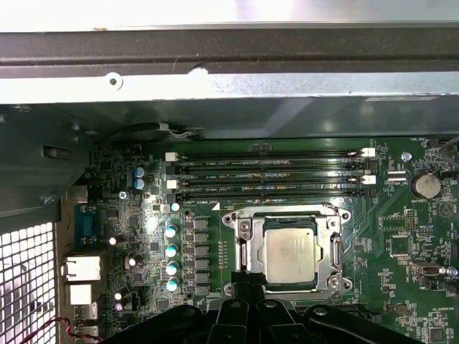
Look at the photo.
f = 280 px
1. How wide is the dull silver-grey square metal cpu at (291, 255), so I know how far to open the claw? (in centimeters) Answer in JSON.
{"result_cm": 4.0}
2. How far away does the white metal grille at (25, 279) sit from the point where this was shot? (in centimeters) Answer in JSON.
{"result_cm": 15.8}
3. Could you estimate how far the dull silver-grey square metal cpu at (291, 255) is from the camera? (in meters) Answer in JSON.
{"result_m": 0.218}
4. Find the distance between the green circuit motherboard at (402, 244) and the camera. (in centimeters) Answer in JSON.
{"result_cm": 22.9}
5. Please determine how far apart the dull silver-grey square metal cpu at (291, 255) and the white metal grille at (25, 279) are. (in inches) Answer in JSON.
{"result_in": 6.8}
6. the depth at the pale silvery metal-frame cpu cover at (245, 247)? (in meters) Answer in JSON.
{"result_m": 0.220}
